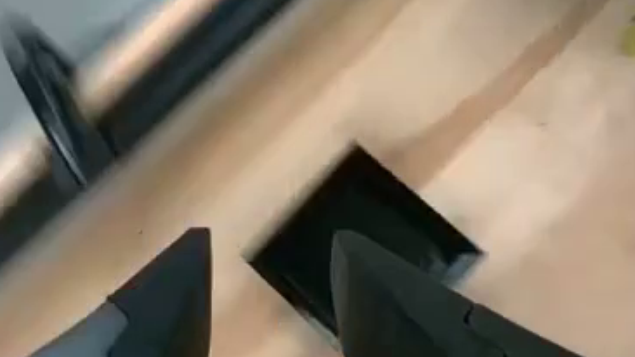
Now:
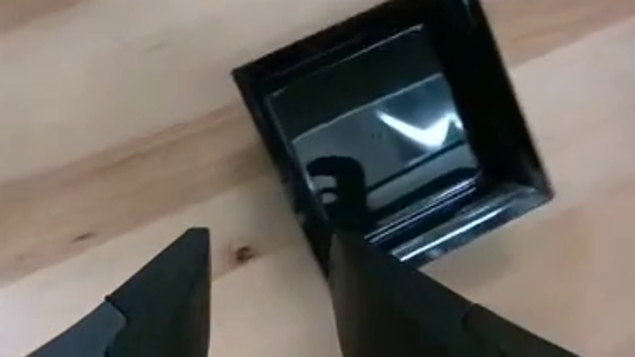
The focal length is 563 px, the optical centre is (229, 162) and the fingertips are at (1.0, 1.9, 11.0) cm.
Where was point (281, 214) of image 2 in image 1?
[316, 337]
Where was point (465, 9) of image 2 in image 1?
[372, 166]
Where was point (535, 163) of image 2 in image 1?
[461, 238]
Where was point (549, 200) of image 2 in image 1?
[487, 258]
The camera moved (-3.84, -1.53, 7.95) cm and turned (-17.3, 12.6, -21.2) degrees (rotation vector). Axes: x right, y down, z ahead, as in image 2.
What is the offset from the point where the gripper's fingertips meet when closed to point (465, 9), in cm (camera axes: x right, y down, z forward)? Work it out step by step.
In image 1: (372, 166)
Lens distortion: small
Without the rotation = (372, 166) rotated by (17.3, -12.6, 21.2) degrees = (270, 27)
Parallax in x = 270 - 465 = -195 px
Pixels from centre = 270 - 229 = 41 px
Depth = (focal length × move right - pixels from centre × move ahead) / parallax = (563 × (-3.84) - 41 × 7.95) / (-195) = (-2161.92 - 325.95) / (-195) = -2487.87 / (-195) = 12.8 cm
Right of the camera = (x - centre x) × depth / focal length = (465 - 229) × 12.8 / 563 = 5.4 cm
Down from the camera = (y - centre y) × depth / focal length = (9 - 162) × 12.8 / 563 = -3.5 cm
From the fingertips = (right, down, depth) - fingertips = (5.4, -3.5, 12.8) - (1.0, 1.9, 11.0) = (4.4, -5.4, 1.8) cm
Is that point where the fingertips would close? no
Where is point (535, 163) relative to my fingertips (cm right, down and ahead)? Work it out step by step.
In image 1: (461, 238)
Lens distortion: small
Without the rotation = (461, 238) rotated by (17.3, -12.6, 21.2) degrees = (317, 122)
Parallax in x = 317 - 535 = -218 px
Pixels from centre = 317 - 229 = 88 px
Depth = (focal length × move right - pixels from centre × move ahead) / parallax = (563 × (-3.84) - 88 × 7.95) / (-218) = (-2161.92 - 699.6) / (-218) = -2861.52 / (-218) = 13.1 cm
Right of the camera = (x - centre x) × depth / focal length = (535 - 229) × 13.1 / 563 = 7.1 cm
Down from the camera = (y - centre y) × depth / focal length = (163 - 162) × 13.1 / 563 = 0.0 cm
From the fingertips = (right, down, depth) - fingertips = (7.1, 0.0, 13.1) - (1.0, 1.9, 11.0) = (6.1, -1.9, 2.1) cm
Is that point where the fingertips would close? no
